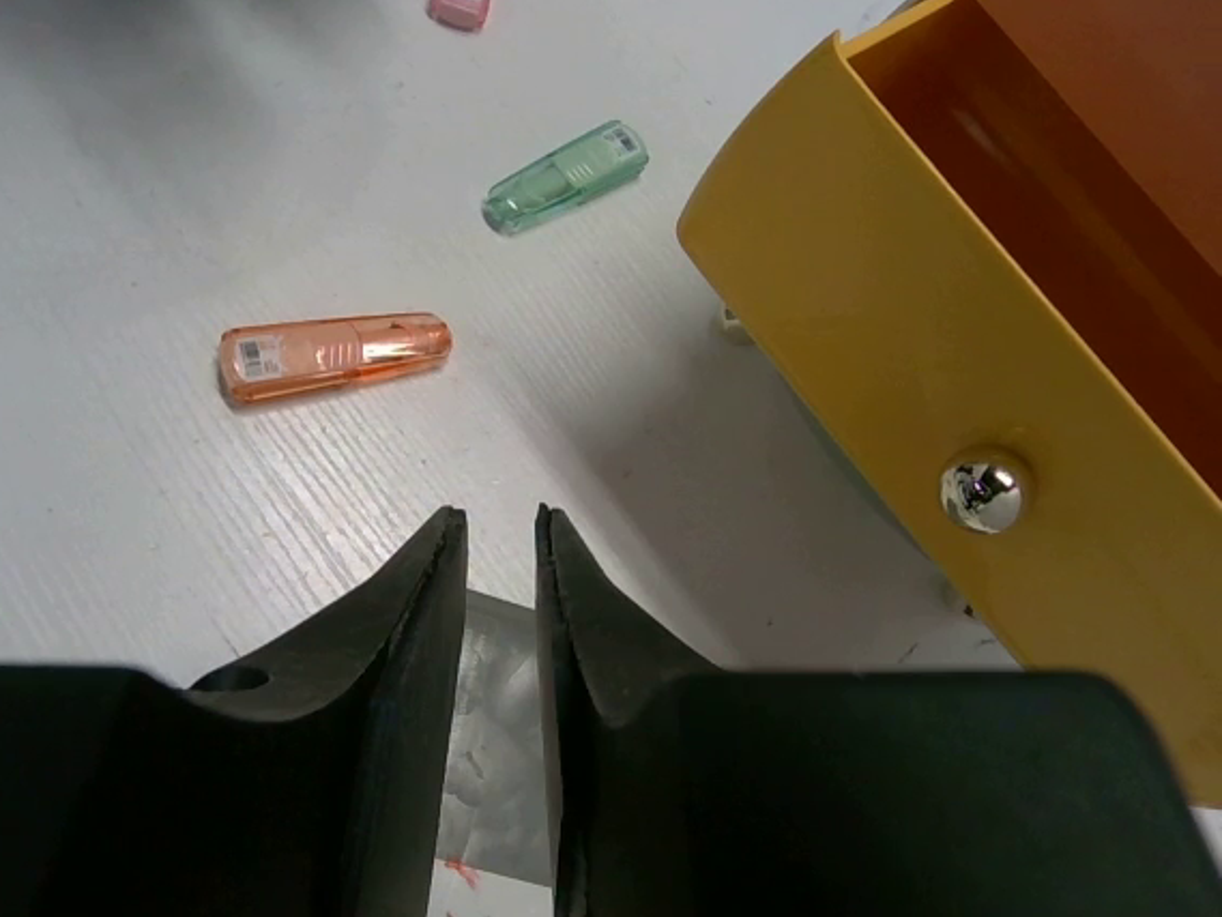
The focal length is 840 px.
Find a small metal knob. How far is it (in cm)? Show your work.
Position in the image: (986, 492)
Opposite edges: (984, 449), (984, 533)
Apparent size = 533 - 449 = 84 px
Physical size ≈ 2.1 cm
Distance = focal length · physical size / apparent size = 840 · 2.1 / 84 = 21.0 cm
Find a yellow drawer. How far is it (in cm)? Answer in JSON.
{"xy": [857, 267], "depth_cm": 21.4}
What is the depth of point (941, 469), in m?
0.22
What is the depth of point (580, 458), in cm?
33.4
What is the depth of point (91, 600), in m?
0.26
